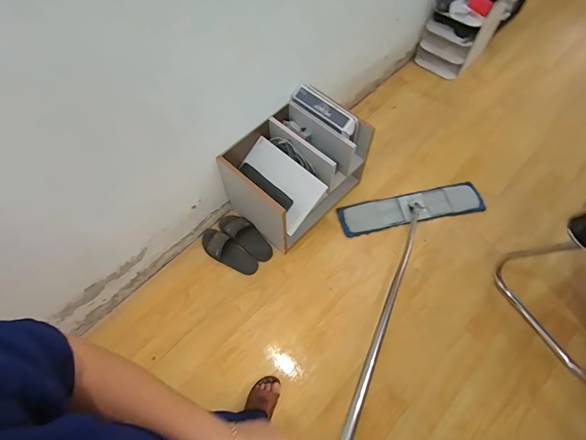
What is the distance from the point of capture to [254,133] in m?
1.31

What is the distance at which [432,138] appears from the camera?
1.71m

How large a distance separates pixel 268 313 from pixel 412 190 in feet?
2.76

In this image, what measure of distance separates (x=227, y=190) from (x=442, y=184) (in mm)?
950

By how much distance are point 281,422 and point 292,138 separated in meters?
0.96

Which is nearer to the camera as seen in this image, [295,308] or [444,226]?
[295,308]

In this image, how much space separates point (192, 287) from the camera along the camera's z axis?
1380 millimetres

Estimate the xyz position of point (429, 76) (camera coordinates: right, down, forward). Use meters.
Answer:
(0.730, -0.767, 1.914)

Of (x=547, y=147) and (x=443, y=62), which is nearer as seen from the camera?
(x=547, y=147)

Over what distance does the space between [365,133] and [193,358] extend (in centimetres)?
100.6

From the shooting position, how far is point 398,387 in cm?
118.4

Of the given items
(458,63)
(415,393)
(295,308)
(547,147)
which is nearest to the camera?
(415,393)

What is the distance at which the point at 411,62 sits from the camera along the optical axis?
196.9 cm

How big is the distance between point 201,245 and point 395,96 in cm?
123.6

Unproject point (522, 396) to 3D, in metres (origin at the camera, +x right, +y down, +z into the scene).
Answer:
(0.767, 0.591, 1.201)

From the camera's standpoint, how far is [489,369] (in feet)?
4.11

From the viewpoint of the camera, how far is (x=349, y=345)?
4.123 ft

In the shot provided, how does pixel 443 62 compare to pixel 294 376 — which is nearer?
pixel 294 376

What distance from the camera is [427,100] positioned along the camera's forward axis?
1840 millimetres

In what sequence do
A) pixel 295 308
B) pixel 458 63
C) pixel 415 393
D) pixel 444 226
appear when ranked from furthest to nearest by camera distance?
pixel 458 63 → pixel 444 226 → pixel 295 308 → pixel 415 393

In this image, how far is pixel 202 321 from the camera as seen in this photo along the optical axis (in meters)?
1.31

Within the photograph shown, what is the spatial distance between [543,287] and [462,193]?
0.46m

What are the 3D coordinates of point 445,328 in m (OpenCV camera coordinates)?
(0.548, 0.390, 1.292)
